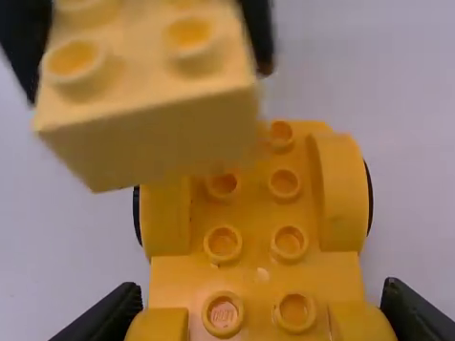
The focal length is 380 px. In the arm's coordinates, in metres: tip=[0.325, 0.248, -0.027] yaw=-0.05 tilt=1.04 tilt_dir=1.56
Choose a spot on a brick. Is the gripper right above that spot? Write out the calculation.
Brick: at (142, 74)
Where the gripper would land: (260, 302)
Offset right in the picture ~ -0.012 m
Offset up in the picture ~ 0.017 m
Picture right, in the arm's axes = (cos(yaw), sin(yaw)) = (cos(-0.05), sin(-0.05)) = (0.999, -0.050)
Picture up, in the arm's axes = (-sin(yaw), cos(yaw)) = (0.050, 0.999)
Move = offset right * picture right + offset up * picture up = -0.012 * (0.999, -0.050) + 0.017 * (0.050, 0.999) = (-0.011, 0.018) m
Target = tip + move = (0.325, 0.248) + (-0.011, 0.018) = (0.314, 0.266) m
Length of the move = sqrt((-0.011)**2 + 0.018**2) = 0.021 m
Lined up (within 0.02 m)? 0.021 >= 0.02, so no
